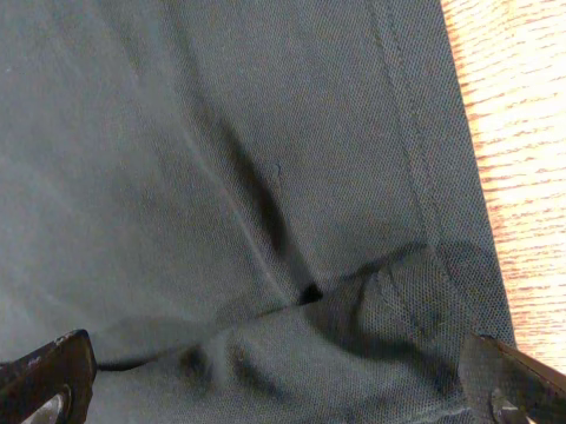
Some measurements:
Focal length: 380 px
Measured from the fingertips, the fabric at (197, 189) is 0.084 metres away.
